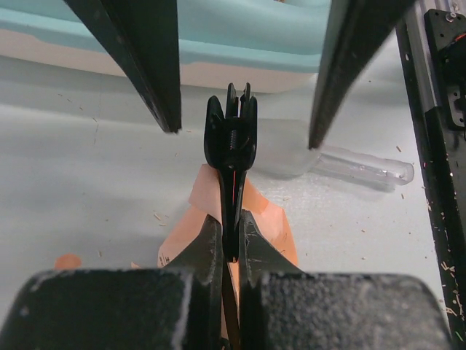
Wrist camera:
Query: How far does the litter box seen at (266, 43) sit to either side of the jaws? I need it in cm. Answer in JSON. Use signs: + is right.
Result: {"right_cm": 2.9}
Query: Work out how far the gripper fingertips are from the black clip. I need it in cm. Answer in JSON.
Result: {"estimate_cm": 4.0}
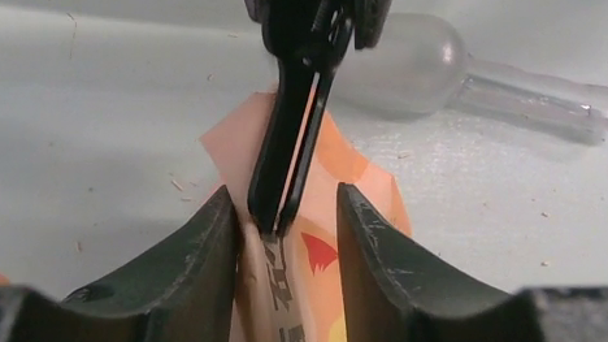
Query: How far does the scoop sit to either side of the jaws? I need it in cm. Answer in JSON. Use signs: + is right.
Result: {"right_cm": 7.9}
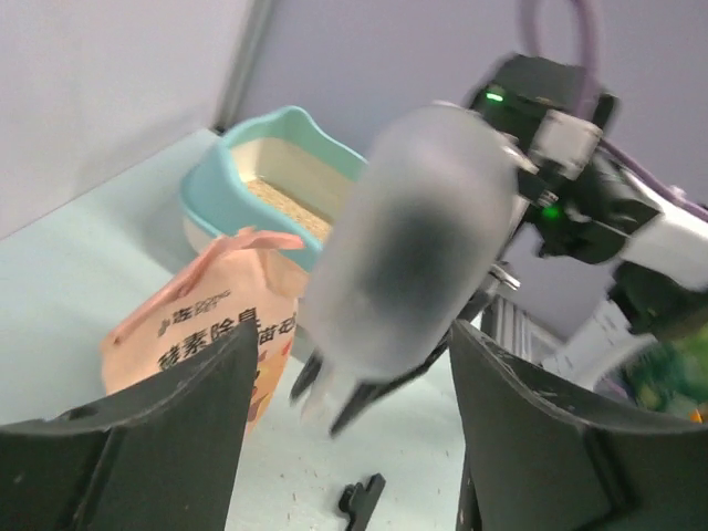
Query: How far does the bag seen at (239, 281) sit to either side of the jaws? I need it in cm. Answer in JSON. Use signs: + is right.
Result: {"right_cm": -10.0}
